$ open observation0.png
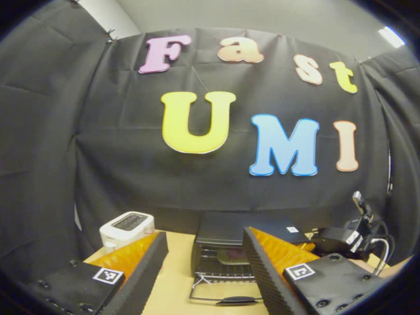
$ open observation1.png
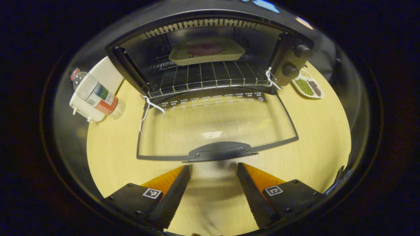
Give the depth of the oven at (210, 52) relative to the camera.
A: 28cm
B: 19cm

B

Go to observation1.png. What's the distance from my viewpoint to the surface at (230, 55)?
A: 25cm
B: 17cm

B

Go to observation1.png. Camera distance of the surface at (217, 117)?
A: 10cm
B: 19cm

B

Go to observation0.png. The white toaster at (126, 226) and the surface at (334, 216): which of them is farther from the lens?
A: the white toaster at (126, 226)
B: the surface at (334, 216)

B

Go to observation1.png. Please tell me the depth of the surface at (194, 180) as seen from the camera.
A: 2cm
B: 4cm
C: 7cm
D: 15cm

D

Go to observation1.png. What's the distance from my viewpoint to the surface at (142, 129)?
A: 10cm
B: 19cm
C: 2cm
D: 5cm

B

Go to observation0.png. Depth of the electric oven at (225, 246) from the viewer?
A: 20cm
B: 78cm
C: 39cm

C

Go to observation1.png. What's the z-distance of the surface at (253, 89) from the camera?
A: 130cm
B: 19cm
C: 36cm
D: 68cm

B

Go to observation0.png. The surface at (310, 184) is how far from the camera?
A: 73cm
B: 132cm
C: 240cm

A

